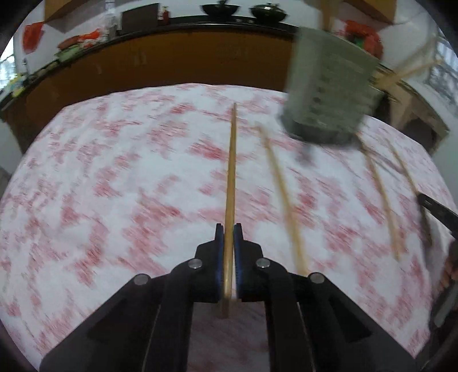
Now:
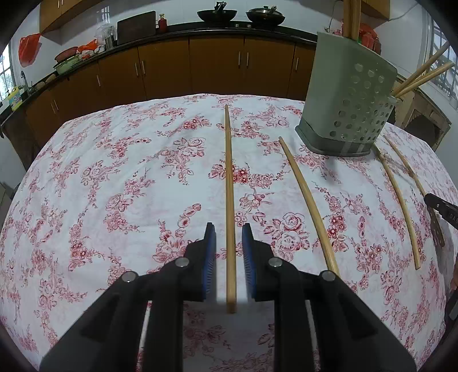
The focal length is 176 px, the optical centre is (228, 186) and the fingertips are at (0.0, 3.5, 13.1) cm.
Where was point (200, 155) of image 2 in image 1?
[182, 135]
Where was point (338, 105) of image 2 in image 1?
[314, 92]
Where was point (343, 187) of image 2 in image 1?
[318, 170]
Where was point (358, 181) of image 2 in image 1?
[335, 167]
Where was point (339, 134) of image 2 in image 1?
[316, 122]
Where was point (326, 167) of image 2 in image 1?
[301, 151]
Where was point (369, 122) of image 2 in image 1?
[348, 111]
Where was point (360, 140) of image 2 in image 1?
[339, 128]
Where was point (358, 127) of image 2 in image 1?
[336, 115]
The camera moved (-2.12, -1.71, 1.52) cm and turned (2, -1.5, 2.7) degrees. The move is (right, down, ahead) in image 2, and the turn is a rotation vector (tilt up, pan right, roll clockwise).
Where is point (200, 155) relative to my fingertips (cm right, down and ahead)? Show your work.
Match in image 1: (182, 135)
Lens distortion: too large to triangulate
Depth ≈ 18.2 cm
Right of the camera = (x − centre x) × depth ÷ focal length = (200 − 228) × 18.2 ÷ 176 = -2.9 cm
Down from the camera = (y − centre y) × depth ÷ focal length = (155 − 186) × 18.2 ÷ 176 = -3.2 cm
From the fingertips = (right, down, depth) − fingertips = (-2.9, -3.2, 18.2) − (0.0, 3.5, 13.1) = (-2.9, -6.7, 5.1) cm
Between the fingers? no
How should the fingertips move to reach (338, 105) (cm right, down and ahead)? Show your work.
Match in image 1: (314, 92)
Lens distortion: too large to triangulate
Depth ≈ 14.3 cm
Right of the camera ≈ 11.5 cm
Down from the camera ≈ -8.5 cm
From the fingertips = (right, down, depth) − fingertips = (11.5, -8.5, 14.3) − (0.0, 3.5, 13.1) = (11.5, -12.0, 1.2) cm
Between the fingers? no
